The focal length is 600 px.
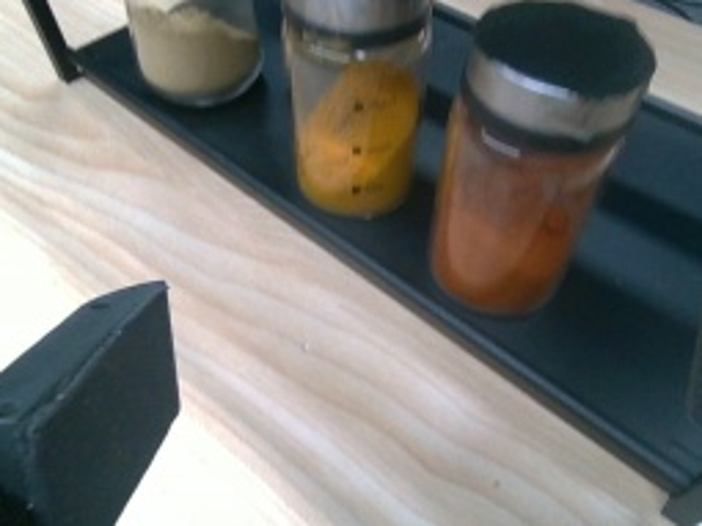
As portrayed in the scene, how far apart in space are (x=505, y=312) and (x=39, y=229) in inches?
8.40

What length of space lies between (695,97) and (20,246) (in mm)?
370

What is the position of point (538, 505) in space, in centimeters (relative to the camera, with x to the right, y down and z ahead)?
(6.2, 8.0, 19.4)

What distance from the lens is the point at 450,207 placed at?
0.21 metres

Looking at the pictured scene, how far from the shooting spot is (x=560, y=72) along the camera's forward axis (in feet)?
0.52

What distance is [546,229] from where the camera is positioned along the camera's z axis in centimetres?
19.4

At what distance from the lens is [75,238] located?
10.99 inches

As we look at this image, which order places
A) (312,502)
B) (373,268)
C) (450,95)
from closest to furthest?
1. (312,502)
2. (373,268)
3. (450,95)

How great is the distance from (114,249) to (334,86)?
0.13 meters

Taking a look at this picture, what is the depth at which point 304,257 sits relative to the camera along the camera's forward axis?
10.60 inches

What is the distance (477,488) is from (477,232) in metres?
0.09

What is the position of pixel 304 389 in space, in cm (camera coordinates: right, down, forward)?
(-1.7, 4.8, 22.6)

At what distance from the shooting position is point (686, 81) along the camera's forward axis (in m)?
0.35

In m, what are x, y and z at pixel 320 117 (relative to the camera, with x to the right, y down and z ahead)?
(-0.012, -0.057, 0.234)

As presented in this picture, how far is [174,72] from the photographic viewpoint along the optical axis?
0.30m

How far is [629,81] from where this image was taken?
158 millimetres

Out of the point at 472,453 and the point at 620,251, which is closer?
the point at 472,453

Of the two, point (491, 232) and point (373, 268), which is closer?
point (491, 232)

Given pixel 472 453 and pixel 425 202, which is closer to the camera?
pixel 472 453

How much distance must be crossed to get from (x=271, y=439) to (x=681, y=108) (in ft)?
0.89

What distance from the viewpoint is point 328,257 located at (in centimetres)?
27.0

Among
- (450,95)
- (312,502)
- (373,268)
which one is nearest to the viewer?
(312,502)

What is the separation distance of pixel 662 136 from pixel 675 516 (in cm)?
19.8
